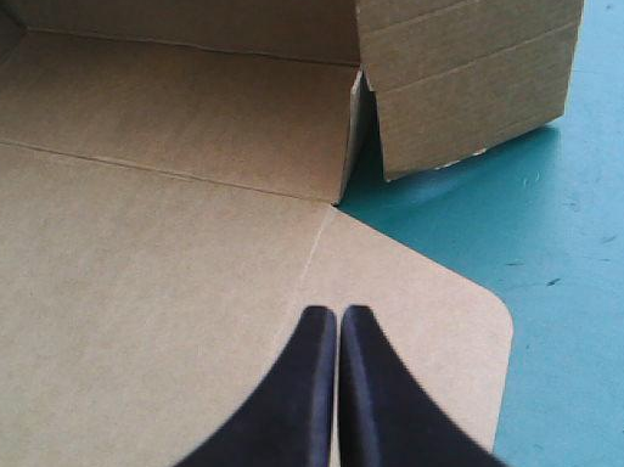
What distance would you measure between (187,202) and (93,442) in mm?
121

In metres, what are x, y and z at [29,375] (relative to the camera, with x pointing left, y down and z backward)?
(0.129, 0.064, -0.287)

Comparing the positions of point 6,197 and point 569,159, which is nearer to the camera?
point 569,159

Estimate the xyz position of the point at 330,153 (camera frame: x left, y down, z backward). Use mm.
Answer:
(-10, -43, -321)

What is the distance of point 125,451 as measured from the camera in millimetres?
261

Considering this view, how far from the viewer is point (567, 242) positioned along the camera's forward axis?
273mm

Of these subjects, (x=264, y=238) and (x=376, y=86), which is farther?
(x=264, y=238)

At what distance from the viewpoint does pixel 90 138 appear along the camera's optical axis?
1.175ft

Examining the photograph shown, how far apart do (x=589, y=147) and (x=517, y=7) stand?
0.094 meters

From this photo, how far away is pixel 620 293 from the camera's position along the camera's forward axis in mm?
257

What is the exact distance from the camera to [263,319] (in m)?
0.280

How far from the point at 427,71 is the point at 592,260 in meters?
0.112

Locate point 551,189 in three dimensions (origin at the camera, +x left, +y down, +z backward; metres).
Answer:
(-0.116, -0.021, -0.288)

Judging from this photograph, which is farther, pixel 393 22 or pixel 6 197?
pixel 6 197

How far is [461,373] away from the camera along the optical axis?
0.828ft

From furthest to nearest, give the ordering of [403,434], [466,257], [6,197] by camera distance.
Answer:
[6,197]
[466,257]
[403,434]

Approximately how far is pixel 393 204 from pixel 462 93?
6.6 centimetres

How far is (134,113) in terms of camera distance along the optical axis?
1.189 feet

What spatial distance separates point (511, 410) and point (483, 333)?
0.032m

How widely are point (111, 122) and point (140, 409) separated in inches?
6.94

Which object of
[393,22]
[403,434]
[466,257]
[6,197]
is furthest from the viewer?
[6,197]

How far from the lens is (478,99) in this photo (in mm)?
269

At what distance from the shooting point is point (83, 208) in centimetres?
33.2
